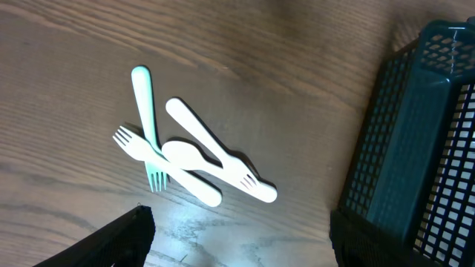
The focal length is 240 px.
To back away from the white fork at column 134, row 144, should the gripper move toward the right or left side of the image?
right
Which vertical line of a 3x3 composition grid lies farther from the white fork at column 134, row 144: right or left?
right
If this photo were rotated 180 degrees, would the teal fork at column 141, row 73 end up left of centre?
no
